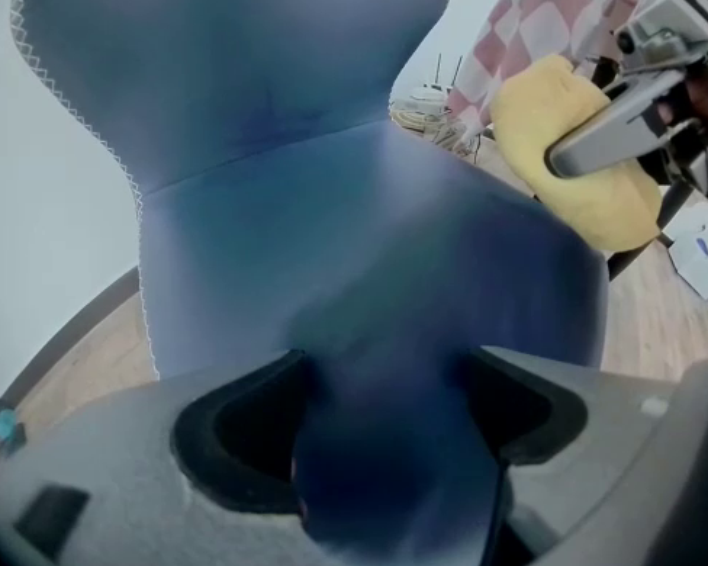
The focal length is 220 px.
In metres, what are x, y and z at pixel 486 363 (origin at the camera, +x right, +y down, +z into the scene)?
(0.045, 0.030, 0.067)

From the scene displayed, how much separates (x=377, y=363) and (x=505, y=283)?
0.11 metres

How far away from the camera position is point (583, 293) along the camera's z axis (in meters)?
0.13

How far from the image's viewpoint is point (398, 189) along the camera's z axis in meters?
0.19

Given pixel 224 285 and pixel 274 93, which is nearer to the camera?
pixel 224 285

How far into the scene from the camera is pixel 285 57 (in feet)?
0.53

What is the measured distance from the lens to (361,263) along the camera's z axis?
14.8cm

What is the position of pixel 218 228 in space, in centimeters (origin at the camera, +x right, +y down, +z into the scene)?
(-11.2, -4.0, 16.5)

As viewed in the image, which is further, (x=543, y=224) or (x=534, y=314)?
(x=543, y=224)

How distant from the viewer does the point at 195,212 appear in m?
0.17

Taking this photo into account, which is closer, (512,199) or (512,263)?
(512,263)

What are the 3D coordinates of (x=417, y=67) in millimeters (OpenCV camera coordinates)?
(273, -1057, 733)

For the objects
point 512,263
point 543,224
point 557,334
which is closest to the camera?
point 557,334

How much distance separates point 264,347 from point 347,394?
0.166 ft

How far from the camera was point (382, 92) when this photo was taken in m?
0.26

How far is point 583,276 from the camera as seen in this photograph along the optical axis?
0.14 meters

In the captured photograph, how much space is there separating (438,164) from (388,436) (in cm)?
27.0

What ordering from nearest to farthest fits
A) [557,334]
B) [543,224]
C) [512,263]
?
[557,334] → [512,263] → [543,224]

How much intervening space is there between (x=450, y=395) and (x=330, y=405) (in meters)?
0.06

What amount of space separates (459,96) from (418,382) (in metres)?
0.54

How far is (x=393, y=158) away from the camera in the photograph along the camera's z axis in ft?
0.75

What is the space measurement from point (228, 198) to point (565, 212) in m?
0.28

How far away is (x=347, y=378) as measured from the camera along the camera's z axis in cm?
11.1
